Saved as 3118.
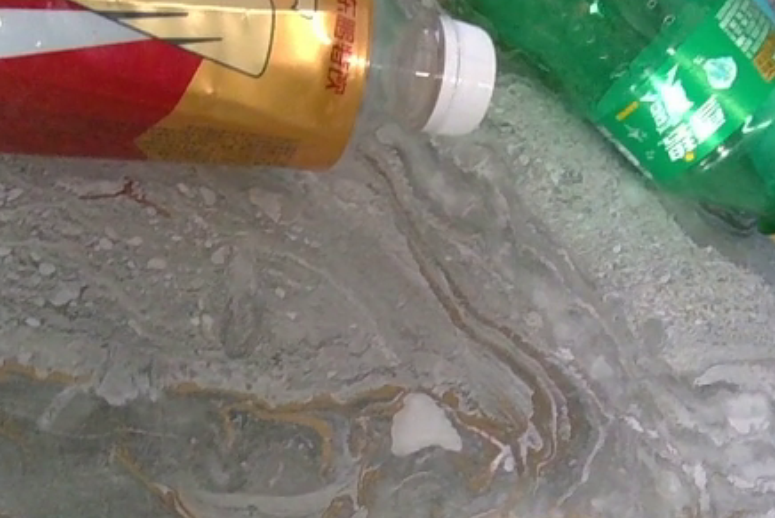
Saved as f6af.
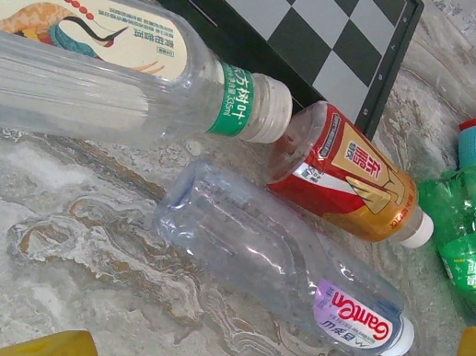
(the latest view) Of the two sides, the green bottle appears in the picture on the right.
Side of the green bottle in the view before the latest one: right.
